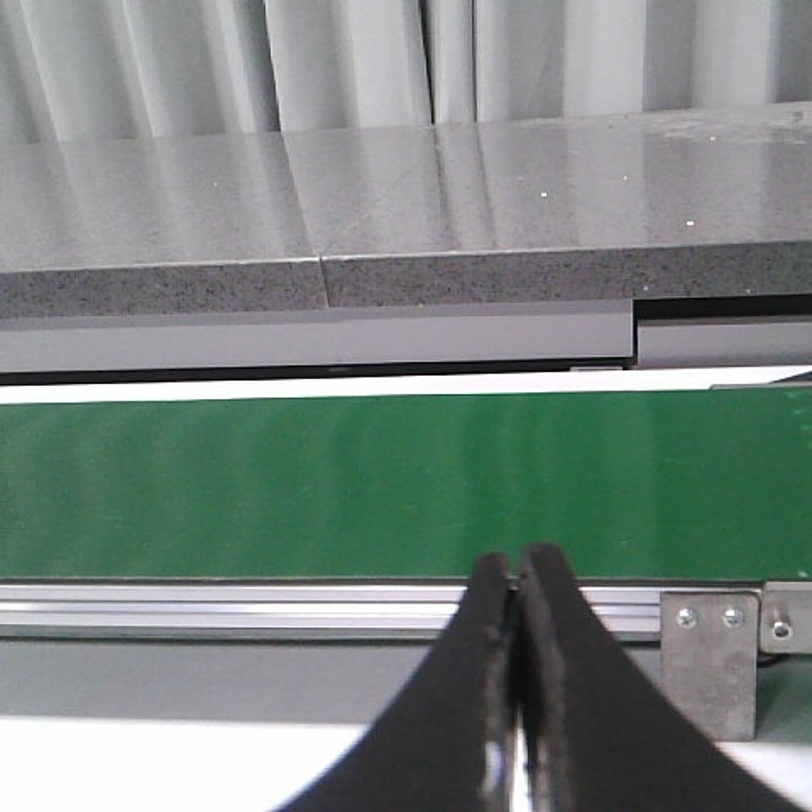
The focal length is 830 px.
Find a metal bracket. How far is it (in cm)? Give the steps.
Position in the image: (707, 626)
Edge pixels: (663, 665), (757, 665)
Apparent size = 757 - 663 = 94 px
Real size ≈ 3.2 cm
Depth = focal length · real size / apparent size = 830 · 3.2 / 94 = 28.3 cm
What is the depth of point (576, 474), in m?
0.358
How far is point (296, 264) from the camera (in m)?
0.591
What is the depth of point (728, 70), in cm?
113.9
